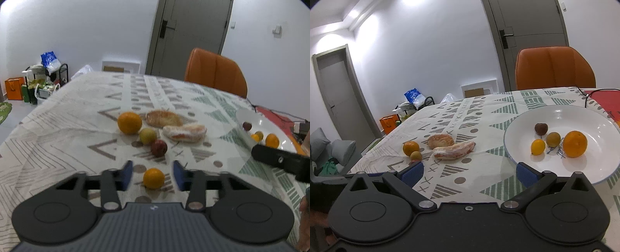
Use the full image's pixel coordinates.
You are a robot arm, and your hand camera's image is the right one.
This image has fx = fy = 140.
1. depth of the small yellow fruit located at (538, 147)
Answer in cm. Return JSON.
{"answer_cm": 20.4}
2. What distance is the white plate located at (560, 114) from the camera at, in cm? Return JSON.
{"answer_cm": 25.2}
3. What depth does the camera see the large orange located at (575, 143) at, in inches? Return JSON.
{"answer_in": 6.6}
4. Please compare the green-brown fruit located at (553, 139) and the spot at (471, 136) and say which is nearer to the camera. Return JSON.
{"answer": "green-brown fruit located at (553, 139)"}
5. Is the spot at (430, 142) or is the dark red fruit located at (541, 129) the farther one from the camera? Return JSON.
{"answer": "spot at (430, 142)"}
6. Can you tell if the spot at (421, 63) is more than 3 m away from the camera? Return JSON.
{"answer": false}
